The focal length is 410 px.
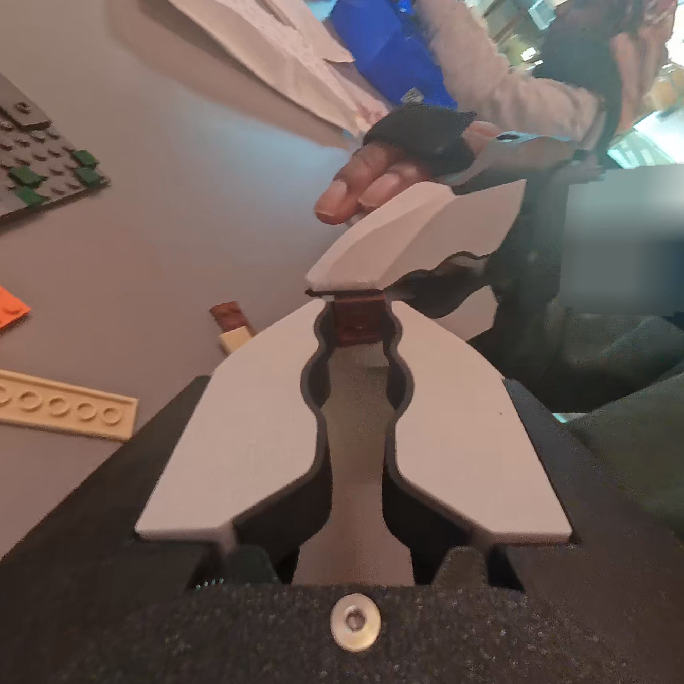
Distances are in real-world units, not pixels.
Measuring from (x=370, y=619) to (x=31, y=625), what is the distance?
4.2 centimetres

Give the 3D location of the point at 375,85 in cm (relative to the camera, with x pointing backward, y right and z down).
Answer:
(-75.7, 6.4, -47.3)

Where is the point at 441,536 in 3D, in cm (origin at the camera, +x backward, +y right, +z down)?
(-6.7, 1.6, 3.2)

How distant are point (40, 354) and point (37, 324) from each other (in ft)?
0.038

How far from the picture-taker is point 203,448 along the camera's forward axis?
3.03 inches

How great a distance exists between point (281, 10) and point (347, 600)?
0.727 metres

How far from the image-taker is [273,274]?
26.1 centimetres

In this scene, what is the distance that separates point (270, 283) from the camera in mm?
254

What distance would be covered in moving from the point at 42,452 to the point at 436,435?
0.127m

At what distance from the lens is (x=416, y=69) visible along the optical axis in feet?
2.413

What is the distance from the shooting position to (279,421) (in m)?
0.082

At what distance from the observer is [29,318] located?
6.05 inches

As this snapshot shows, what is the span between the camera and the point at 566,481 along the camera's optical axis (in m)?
0.069

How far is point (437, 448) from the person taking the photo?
3.00 inches

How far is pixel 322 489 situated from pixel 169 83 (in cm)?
31.5

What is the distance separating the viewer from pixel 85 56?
243mm

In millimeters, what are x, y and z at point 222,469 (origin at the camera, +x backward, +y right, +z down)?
(-73, -20, 22)
